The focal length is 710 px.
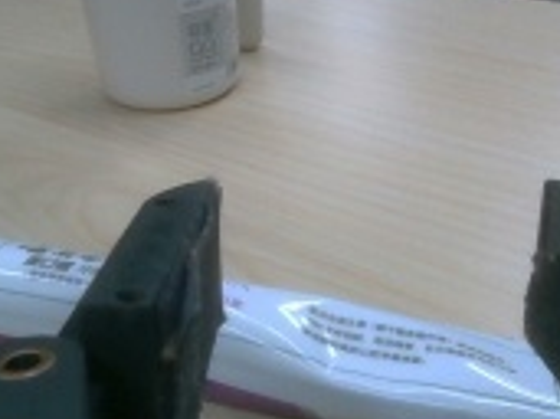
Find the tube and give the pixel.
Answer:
(309,342)

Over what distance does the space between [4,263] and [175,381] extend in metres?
0.130

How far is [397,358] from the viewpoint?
17.1cm

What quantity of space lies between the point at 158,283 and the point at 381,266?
0.166m

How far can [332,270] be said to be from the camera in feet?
0.771

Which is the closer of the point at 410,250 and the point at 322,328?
the point at 322,328

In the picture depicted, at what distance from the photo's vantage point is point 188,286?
0.275ft

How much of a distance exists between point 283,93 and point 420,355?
210 mm

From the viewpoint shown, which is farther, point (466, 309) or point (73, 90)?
point (73, 90)

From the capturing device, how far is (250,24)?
15.32 inches

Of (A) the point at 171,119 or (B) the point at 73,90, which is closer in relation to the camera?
(A) the point at 171,119

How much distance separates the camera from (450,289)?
0.732 ft

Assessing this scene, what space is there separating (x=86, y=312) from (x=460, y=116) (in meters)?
0.280

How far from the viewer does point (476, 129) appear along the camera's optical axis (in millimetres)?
313

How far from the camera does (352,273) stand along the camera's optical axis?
0.765 feet

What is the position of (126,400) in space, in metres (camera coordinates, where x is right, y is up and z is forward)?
(-0.015, -0.019, 0.073)

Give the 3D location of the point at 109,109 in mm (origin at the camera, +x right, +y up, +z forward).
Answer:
(-82, 49, 348)

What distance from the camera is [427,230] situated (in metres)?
0.251
